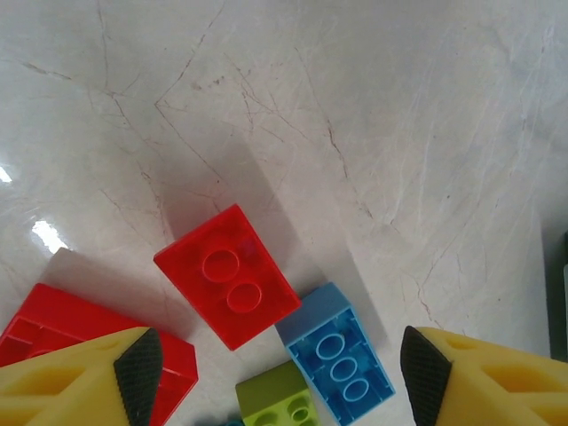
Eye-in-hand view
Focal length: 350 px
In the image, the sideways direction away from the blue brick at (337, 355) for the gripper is left.
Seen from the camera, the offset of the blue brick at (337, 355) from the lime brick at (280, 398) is 25 mm to the right, 21 mm up and 3 mm back.
